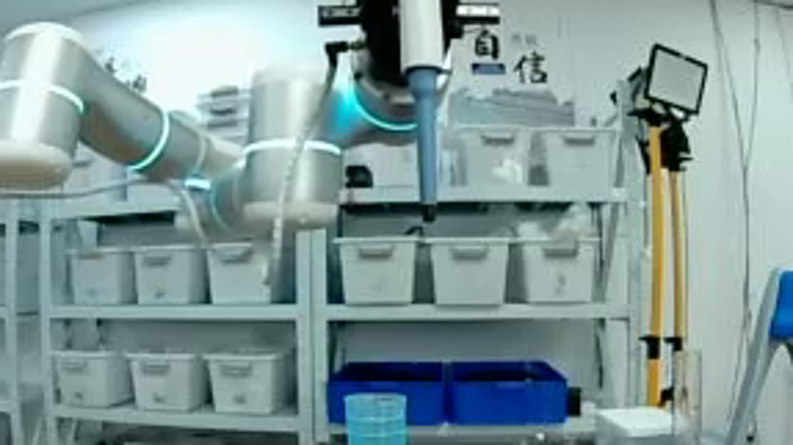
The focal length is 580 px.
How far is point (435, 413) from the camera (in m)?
2.02
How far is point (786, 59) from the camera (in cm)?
243.2
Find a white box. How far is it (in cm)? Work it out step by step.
Pixel: (374, 263)
Opposite edges: (341, 269), (415, 269)
Span in the image = 415 - 341 = 74 px
Actual span ≈ 26.0 cm
Depth = focal length · actual span / span in the image = 580 · 26.0 / 74 = 203.8 cm
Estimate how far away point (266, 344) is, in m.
2.57
